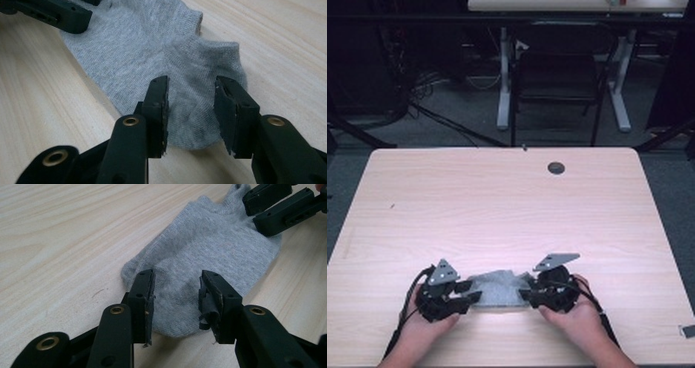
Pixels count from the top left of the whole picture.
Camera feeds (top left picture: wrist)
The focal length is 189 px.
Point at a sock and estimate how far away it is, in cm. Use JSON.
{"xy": [140, 37], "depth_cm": 13.6}
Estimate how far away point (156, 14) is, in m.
0.12
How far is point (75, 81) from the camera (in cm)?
14.3
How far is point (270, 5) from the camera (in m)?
0.14
